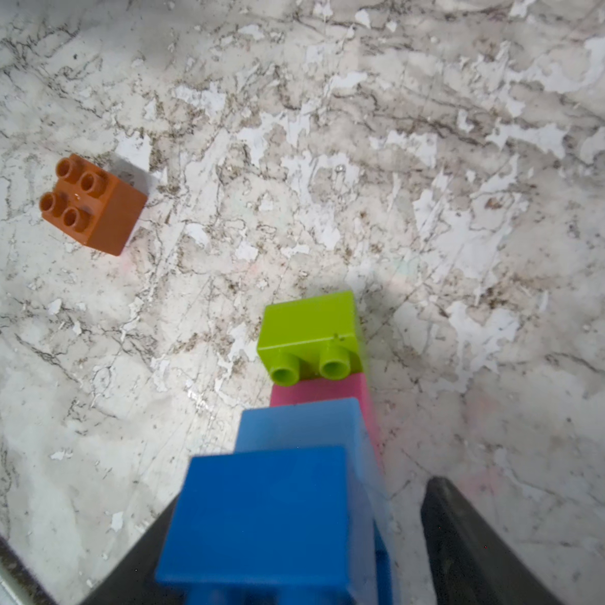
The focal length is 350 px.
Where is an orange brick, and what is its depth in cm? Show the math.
Position in the image: (92, 206)
Edge pixels: (72, 237), (108, 173)
Span in pixels = sqrt((108 - 72)^2 + (237 - 173)^2) = 73 px
True span: about 3.1 cm
Depth = focal length * true span / span in pixels = 350 * 3.1 / 73 = 14.9 cm
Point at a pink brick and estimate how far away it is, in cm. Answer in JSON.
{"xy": [321, 389], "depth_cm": 11.1}
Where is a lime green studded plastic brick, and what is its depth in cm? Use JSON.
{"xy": [311, 342], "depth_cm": 10.4}
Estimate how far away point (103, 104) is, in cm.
18.4
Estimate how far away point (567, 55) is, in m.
0.13
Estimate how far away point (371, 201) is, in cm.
14.1
